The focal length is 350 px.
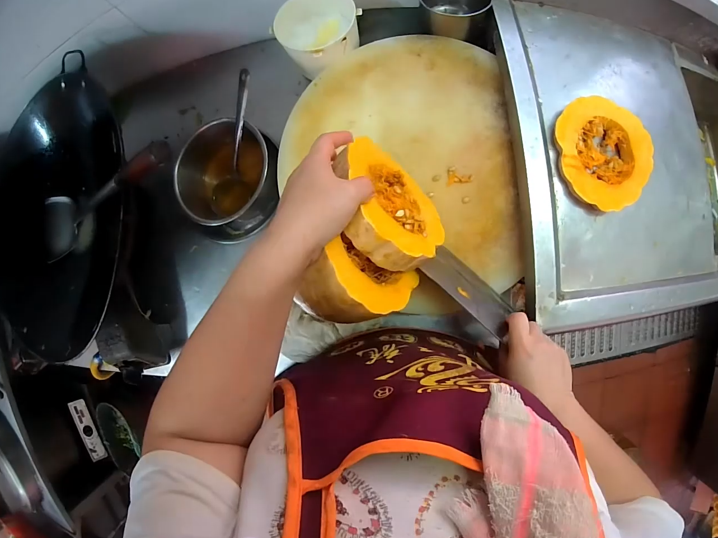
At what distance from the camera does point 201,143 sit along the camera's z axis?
46.7 cm

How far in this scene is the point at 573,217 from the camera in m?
0.380

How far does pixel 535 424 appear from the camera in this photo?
0.168 metres

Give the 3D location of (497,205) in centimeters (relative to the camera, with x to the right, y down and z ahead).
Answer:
(18.2, -8.6, 42.7)

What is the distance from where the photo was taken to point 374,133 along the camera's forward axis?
1.433 feet

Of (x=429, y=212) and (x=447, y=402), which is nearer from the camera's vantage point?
(x=447, y=402)

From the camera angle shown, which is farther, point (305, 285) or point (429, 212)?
point (429, 212)

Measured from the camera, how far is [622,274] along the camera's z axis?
0.374m

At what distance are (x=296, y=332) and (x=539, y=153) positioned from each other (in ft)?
1.358

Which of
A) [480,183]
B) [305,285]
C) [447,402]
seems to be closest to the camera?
[447,402]

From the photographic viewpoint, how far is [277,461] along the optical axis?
0.644 feet

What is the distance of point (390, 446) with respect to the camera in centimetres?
17.2

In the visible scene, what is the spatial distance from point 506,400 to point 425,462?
6.4 cm

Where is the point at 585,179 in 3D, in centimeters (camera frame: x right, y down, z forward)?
(27.8, -11.4, 35.1)

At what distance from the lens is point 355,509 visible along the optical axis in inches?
6.35

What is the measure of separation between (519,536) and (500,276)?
0.350 metres

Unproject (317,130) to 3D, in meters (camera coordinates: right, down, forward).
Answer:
(-0.059, -0.187, 0.443)

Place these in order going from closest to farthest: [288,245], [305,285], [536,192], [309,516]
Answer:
[309,516] → [288,245] → [305,285] → [536,192]

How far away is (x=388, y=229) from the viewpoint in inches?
12.42

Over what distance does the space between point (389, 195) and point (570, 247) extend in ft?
0.794

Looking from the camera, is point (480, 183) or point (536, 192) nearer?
point (536, 192)

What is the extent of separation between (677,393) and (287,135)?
1982 mm

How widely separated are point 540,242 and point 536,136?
0.133m
